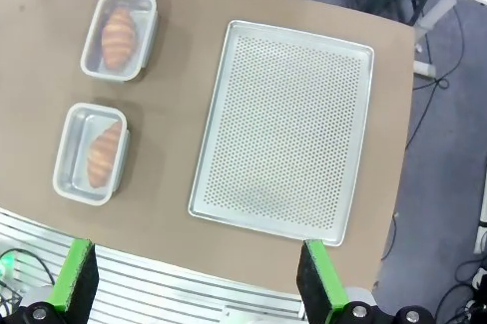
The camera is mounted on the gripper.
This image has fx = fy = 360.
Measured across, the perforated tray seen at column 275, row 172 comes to 31.0 cm.
